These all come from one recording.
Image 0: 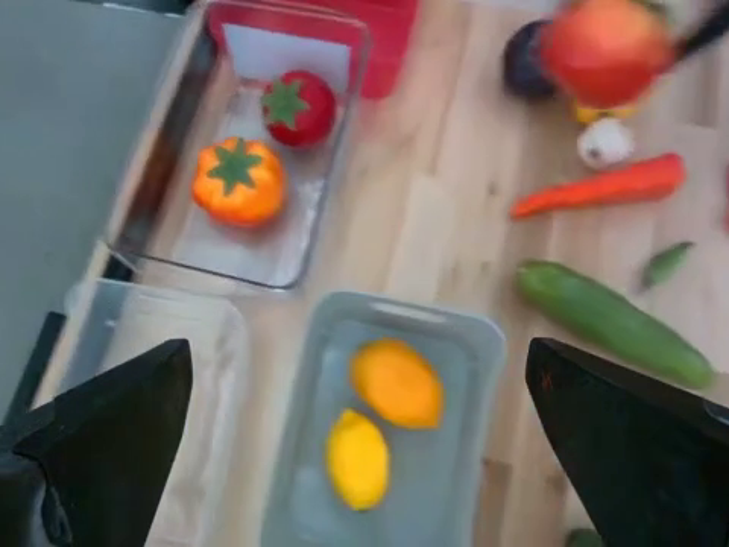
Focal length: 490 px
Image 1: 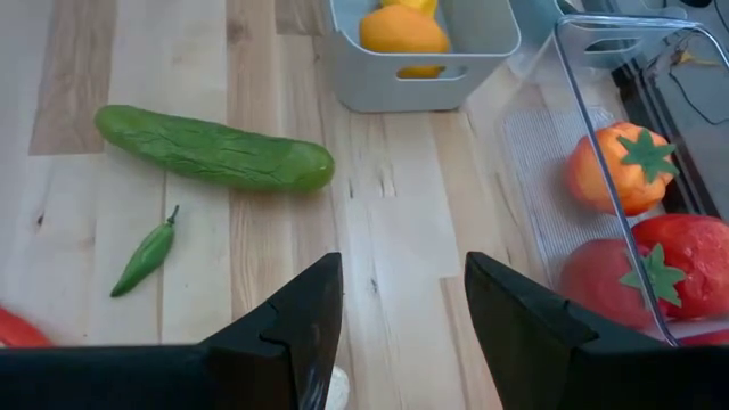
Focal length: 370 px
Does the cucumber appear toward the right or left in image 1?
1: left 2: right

1

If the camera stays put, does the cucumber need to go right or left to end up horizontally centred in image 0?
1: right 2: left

2

